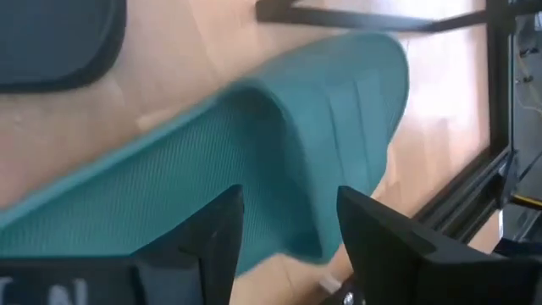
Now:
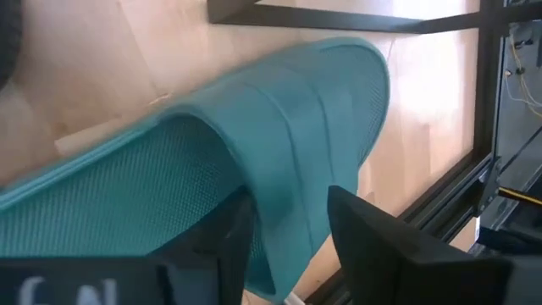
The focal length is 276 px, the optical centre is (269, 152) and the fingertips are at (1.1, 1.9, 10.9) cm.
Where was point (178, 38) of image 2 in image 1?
[231, 35]
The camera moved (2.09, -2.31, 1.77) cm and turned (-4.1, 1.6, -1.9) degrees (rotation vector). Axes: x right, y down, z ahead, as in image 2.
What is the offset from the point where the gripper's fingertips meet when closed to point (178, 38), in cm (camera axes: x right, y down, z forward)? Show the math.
Same point in image 1: (231, 35)
Lens distortion: small
With the camera's turn undone = (231, 35) rotated by (4.1, -1.6, 1.9) degrees = (226, 9)
Disparity in x = 226 - 178 = 48 px
Pixels from centre = 226 - 269 = -43 px
Depth = (focal length × move right - pixels from centre × move ahead) / disparity = (276 × 2.09 - (-43) × 1.77) / 48 = (576.84 - (-76.11)) / 48 = 652.95 / 48 = 13.6 cm
Right of the camera = (x - centre x) × depth / focal length = (178 - 269) × 13.6 / 276 = -4.5 cm
Down from the camera = (y - centre y) × depth / focal length = (38 - 152) × 13.6 / 276 = -5.6 cm
Offset = (right, down, depth) - fingertips = (-4.5, -5.6, 13.6) - (1.1, 1.9, 10.9) = (-5.6, -7.5, 2.7) cm
Between the fingers? no
